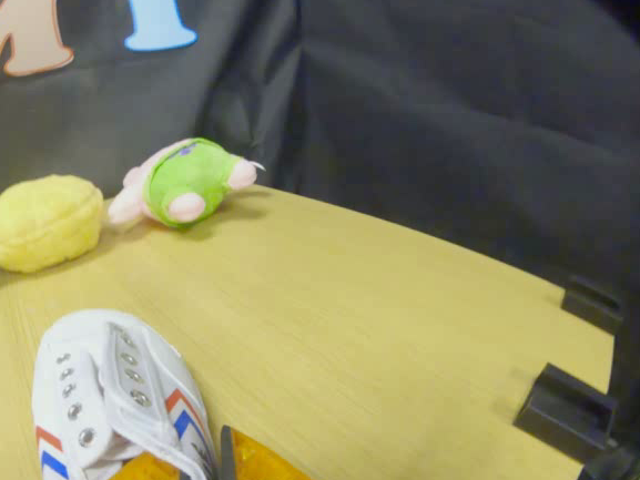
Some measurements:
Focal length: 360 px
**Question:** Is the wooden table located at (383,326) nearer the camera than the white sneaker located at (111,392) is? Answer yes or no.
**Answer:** no

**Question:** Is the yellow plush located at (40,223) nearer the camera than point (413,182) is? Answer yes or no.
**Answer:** yes

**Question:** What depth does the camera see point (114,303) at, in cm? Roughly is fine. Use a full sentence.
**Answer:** Point (114,303) is at a depth of 30cm.

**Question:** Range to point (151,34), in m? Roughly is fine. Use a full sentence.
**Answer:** Looking through the camera, point (151,34) is about 0.72m away.

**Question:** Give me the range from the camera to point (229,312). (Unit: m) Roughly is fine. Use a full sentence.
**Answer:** In camera coordinates, point (229,312) has a depth of 0.30m.

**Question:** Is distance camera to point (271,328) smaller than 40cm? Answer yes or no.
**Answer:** yes

